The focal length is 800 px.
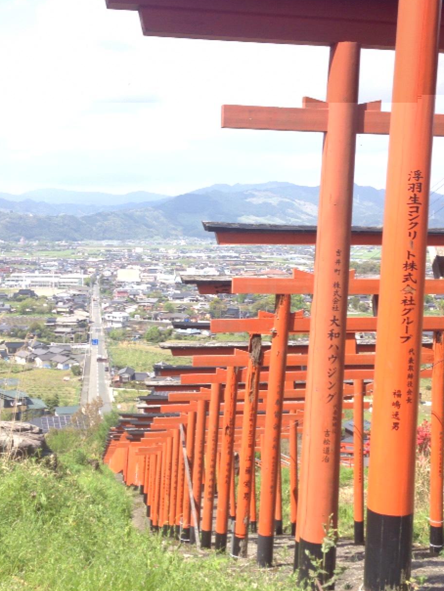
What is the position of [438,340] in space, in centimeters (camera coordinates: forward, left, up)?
(1045, -285, -59)

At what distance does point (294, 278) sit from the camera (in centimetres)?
835

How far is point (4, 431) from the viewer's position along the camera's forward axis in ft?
38.2

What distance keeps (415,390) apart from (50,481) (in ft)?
15.0

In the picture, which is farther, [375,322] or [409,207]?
[375,322]

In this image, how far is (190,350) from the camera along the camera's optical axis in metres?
11.8

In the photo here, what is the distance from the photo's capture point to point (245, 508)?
1158cm

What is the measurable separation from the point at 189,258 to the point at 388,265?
237ft

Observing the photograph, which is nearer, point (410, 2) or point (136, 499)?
point (410, 2)

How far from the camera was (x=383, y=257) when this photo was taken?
4.87m

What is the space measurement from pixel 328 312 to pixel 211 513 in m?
9.03

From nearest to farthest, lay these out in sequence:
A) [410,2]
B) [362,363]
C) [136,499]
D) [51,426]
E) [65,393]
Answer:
[410,2] → [362,363] → [136,499] → [51,426] → [65,393]

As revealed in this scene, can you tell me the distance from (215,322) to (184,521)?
906cm

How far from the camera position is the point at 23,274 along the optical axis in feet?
236

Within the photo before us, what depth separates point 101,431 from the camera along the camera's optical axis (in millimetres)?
37557

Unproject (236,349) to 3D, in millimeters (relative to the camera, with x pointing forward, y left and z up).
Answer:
(11578, -217, -786)

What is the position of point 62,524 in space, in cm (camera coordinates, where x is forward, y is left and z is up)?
(698, 142, -203)

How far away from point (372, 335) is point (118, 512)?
16.5 ft

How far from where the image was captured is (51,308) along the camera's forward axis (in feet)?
205

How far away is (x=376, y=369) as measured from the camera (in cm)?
487

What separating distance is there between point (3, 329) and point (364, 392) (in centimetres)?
751

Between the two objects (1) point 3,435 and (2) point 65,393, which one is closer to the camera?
(1) point 3,435

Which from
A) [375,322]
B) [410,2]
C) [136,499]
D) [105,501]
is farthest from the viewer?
[136,499]
